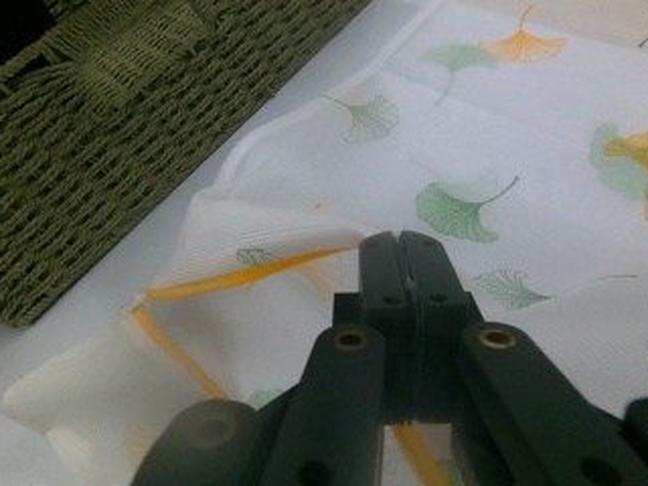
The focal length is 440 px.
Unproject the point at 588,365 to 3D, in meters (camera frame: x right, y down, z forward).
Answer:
(0.117, 0.054, 0.186)

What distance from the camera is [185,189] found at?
0.330 metres

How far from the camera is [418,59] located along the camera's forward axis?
31.3 centimetres

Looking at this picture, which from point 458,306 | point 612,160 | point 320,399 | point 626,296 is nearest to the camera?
point 320,399

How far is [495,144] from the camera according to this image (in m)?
0.257

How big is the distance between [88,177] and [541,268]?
0.276 m

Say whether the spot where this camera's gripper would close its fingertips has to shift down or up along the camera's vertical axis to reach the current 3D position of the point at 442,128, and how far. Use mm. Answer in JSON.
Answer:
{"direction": "up", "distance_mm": 80}

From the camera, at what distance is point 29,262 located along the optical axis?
0.957ft

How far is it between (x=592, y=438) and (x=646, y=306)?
18.2 centimetres

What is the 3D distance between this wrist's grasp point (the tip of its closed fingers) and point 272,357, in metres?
0.143

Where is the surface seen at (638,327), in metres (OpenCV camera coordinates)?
(0.141, 0.038, 0.186)

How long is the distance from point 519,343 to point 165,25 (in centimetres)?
29.2

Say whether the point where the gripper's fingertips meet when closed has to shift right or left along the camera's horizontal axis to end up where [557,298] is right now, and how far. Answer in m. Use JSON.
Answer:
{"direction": "right", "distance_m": 0.095}

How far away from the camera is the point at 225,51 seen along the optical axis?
31.2 cm

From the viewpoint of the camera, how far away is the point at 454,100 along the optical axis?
284 mm

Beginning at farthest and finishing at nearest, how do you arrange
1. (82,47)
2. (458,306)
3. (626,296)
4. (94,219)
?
(94,219)
(82,47)
(626,296)
(458,306)

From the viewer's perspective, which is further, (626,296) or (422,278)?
(626,296)

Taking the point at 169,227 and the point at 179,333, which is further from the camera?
the point at 169,227

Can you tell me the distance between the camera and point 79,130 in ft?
0.908

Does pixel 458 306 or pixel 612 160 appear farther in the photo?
pixel 612 160

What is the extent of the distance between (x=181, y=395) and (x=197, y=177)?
0.162 meters

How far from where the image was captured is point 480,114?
27.1 centimetres

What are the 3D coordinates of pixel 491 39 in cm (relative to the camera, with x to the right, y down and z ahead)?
(11.7, -14.3, 29.9)

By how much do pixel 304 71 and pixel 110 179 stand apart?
0.165 metres

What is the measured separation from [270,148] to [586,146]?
8.01 inches

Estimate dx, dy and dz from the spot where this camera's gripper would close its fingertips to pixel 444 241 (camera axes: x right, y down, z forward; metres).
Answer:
(0.049, -0.007, 0.128)

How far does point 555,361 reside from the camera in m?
0.191
